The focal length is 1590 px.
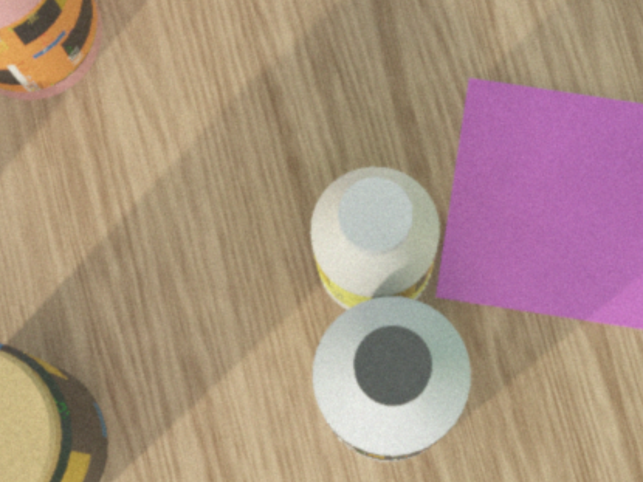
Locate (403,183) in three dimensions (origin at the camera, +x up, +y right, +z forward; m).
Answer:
(0.024, 0.035, 0.669)

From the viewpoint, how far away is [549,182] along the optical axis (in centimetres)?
75.9

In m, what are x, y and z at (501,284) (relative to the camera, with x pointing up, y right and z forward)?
(-0.021, 0.085, 0.752)

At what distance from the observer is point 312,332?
0.75m

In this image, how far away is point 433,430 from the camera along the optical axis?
634mm

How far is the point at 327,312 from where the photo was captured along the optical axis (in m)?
0.76

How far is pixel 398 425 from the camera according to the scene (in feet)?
2.05

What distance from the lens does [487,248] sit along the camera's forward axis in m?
0.76

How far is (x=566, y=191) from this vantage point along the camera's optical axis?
0.76 m

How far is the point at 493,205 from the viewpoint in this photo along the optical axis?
2.487ft

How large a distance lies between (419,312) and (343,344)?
3.4 cm

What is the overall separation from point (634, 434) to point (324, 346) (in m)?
0.18

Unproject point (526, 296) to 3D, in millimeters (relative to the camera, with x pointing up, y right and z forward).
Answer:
(-26, 97, 750)

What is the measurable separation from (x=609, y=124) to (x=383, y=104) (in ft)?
0.36

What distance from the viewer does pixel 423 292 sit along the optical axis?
0.76 m
